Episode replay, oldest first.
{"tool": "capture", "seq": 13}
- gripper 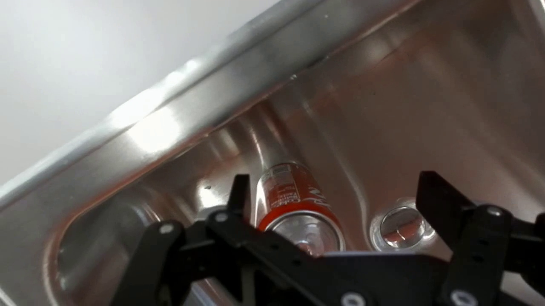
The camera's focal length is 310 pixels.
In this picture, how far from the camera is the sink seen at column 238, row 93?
143mm
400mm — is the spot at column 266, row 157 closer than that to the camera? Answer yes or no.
Yes
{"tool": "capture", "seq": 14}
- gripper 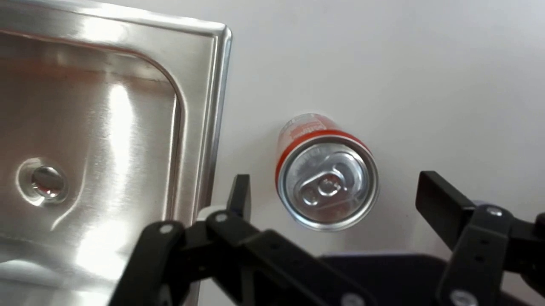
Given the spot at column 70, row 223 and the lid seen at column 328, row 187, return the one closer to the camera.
The lid seen at column 328, row 187
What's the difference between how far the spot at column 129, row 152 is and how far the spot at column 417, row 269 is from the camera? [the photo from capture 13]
62mm
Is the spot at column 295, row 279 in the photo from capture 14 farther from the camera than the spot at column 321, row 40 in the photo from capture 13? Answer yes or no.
No
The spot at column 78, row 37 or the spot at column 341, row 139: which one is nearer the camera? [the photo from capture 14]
The spot at column 341, row 139
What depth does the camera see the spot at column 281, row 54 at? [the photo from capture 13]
137mm
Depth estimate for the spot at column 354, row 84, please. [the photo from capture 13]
254mm
